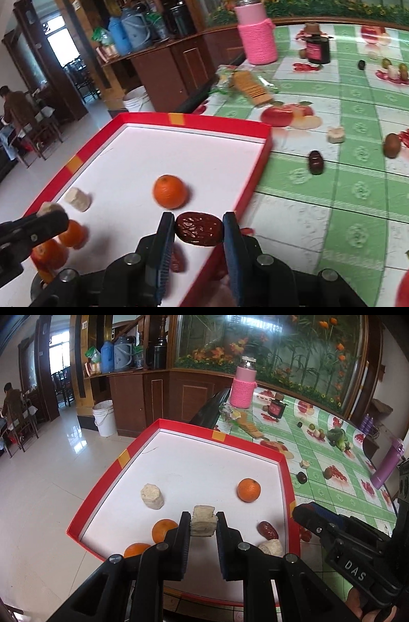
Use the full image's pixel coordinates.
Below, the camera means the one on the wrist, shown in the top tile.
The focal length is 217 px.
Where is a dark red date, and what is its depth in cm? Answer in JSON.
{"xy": [198, 228], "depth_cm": 11.3}
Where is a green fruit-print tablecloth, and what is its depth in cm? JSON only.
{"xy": [357, 200], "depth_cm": 15.5}
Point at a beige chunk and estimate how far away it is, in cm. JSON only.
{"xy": [336, 135], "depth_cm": 20.4}
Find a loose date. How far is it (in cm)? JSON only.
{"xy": [315, 162], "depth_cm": 18.9}
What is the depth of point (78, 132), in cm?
277.4
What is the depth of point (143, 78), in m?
1.60
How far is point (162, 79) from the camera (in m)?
1.52
